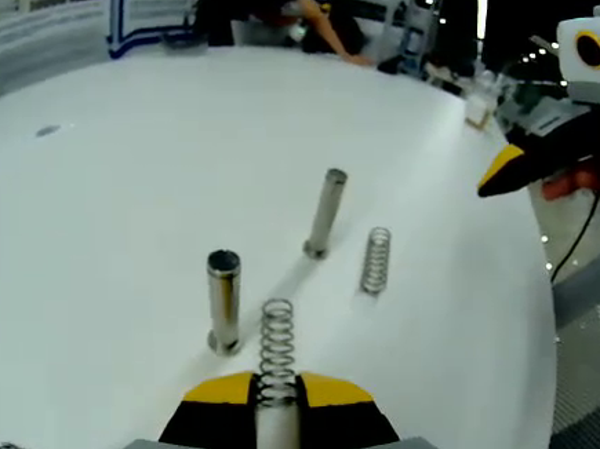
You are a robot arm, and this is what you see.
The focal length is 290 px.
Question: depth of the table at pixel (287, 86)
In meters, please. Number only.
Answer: 0.550

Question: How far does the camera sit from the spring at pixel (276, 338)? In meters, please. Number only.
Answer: 0.135

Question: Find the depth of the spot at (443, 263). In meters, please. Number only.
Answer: 0.204

